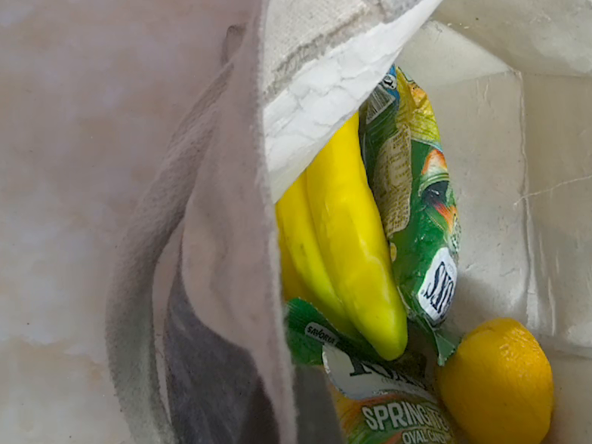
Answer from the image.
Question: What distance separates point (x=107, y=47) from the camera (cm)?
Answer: Approx. 34.0 cm

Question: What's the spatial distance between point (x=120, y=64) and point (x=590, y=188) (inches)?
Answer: Approx. 12.0 in

